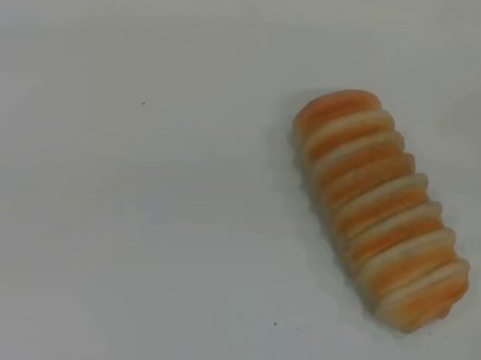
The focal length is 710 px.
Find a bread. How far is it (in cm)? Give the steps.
Position in the image: (393, 239)
Endpoints: (326, 95), (434, 320)
Apparent size = √((434 − 326)² + (320 − 95)²) = 250 px
Physical size ≈ 12.7 cm
Distance from the camera = focal length × physical size / apparent size = 710 × 12.7 / 250 = 36.1 cm
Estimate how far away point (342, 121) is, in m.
0.359
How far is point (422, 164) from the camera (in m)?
0.411
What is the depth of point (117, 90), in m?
0.389
